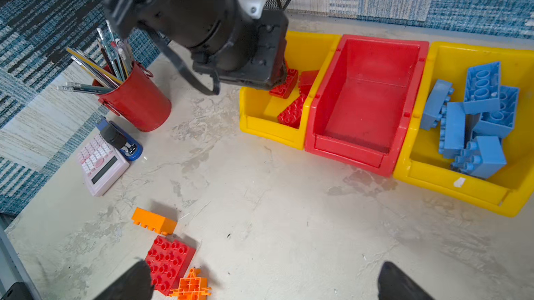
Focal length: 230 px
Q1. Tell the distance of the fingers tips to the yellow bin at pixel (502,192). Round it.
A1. My estimate: 12 inches.

